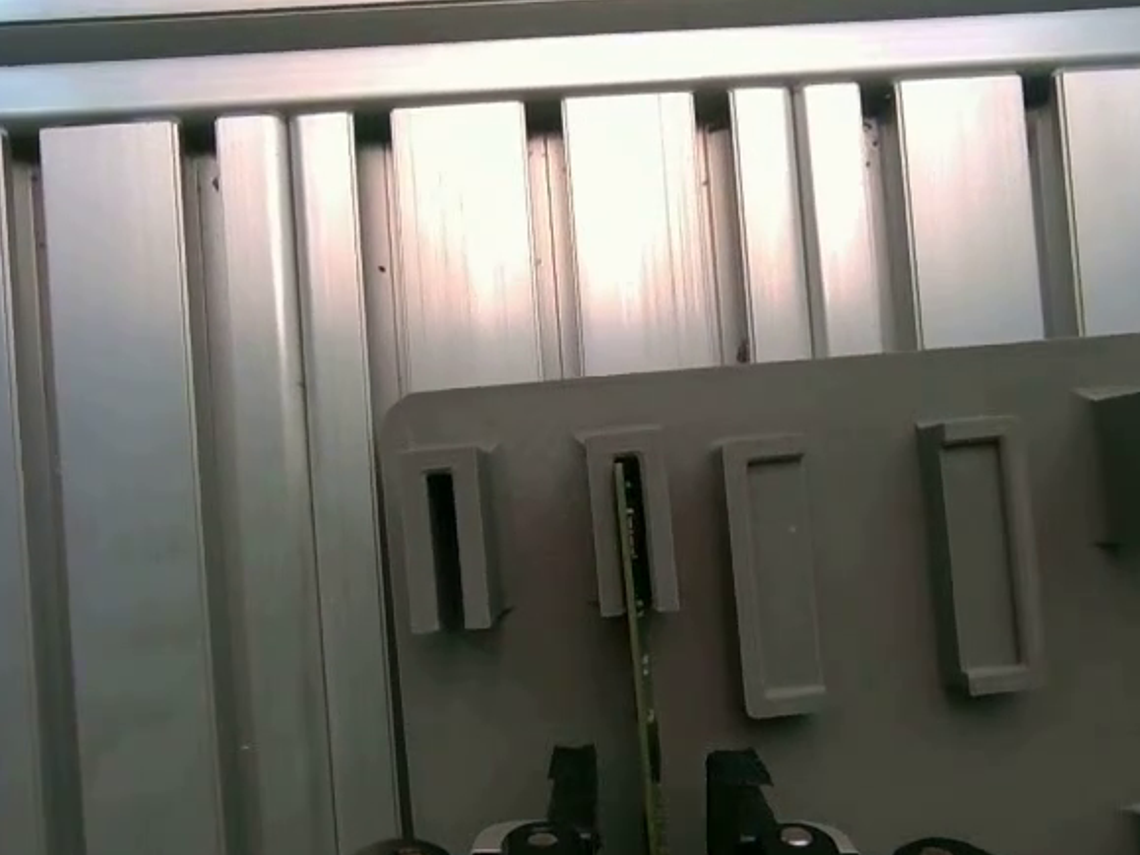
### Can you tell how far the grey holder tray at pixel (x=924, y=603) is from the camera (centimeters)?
Approx. 17.3 cm.

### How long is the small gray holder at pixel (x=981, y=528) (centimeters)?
Approx. 5.8 cm.

